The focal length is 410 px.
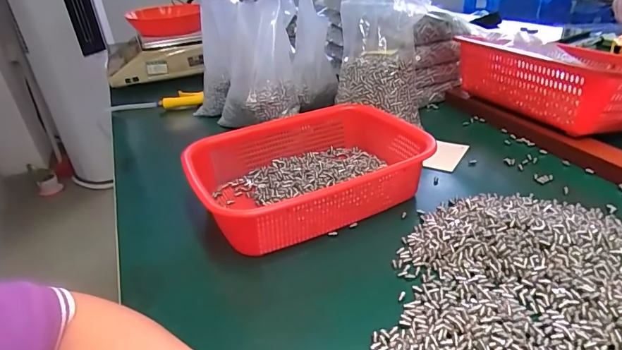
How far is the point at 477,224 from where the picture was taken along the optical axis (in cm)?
42.9

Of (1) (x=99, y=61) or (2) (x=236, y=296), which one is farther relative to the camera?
(1) (x=99, y=61)

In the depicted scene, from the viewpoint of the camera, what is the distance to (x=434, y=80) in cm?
77.3

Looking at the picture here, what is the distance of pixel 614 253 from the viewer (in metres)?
0.383

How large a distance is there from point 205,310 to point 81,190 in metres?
2.405

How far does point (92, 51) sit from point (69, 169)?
2.519ft

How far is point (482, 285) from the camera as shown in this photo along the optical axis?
38.0cm

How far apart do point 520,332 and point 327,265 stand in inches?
7.91

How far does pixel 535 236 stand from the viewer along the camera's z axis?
0.400 metres

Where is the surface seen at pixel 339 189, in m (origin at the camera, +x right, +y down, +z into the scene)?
(0.030, 0.015, 0.428)

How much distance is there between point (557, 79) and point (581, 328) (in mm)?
367

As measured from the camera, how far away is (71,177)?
2.472 metres

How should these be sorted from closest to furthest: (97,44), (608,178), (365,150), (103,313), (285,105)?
1. (103,313)
2. (608,178)
3. (365,150)
4. (285,105)
5. (97,44)

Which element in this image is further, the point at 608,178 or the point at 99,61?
the point at 99,61

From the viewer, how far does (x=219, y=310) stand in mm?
440

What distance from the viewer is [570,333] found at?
32.7cm

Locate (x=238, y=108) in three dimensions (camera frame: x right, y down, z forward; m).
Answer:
(-0.129, -0.119, 0.727)

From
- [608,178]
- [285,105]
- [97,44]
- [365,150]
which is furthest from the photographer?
[97,44]

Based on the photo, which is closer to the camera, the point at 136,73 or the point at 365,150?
the point at 365,150

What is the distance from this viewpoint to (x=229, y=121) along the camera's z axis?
76.3 cm

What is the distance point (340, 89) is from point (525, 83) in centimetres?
28.9

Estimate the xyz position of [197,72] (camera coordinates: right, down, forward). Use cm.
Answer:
(-29.8, -27.0, 107.0)

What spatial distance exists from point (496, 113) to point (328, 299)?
0.444 meters
